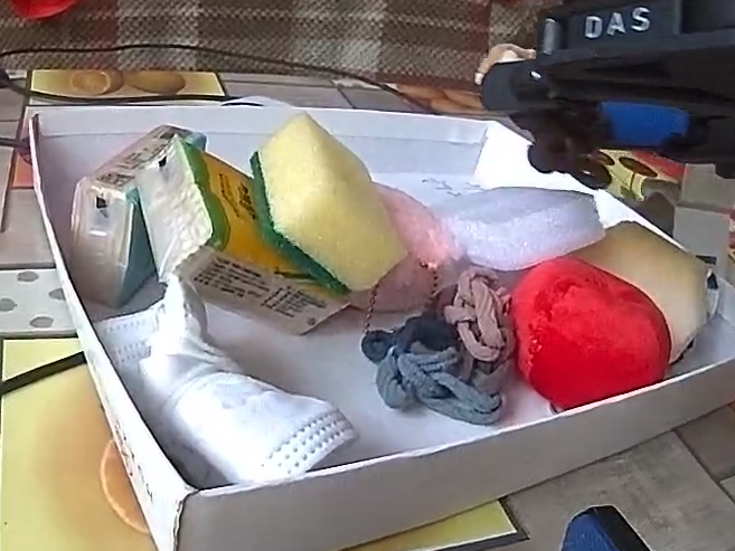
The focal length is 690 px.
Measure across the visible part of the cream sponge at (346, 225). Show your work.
Physical span ≈ 6.3 cm
Edge pixels: (264, 143), (391, 270)
Apparent span = √((391 − 264)² + (270 − 143)²) = 180 px
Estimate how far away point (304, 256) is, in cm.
22.7
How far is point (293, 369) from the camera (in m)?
0.24
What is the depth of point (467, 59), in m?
0.69
